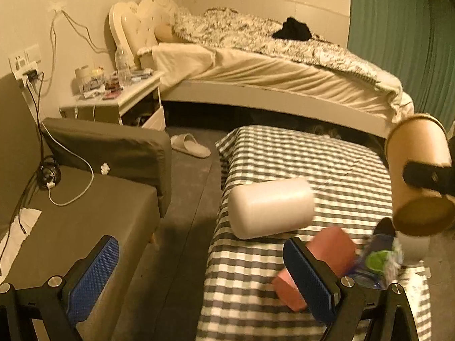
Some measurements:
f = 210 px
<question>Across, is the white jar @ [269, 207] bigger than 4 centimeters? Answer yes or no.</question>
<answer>Yes</answer>
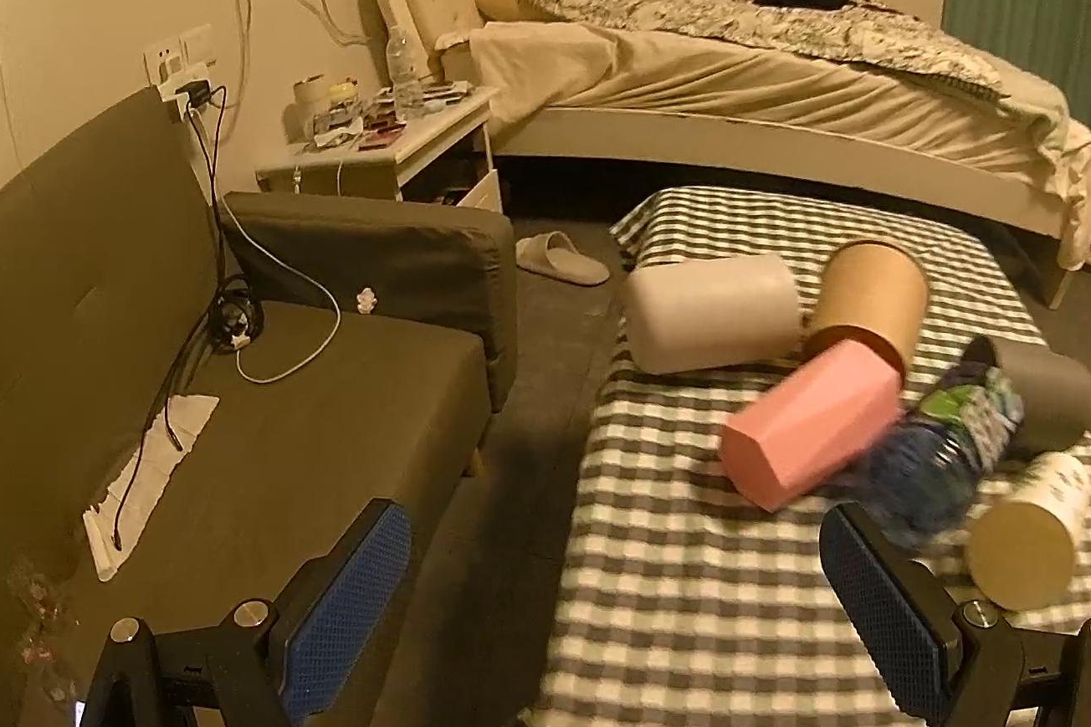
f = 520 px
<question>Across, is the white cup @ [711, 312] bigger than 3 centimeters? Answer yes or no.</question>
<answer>Yes</answer>
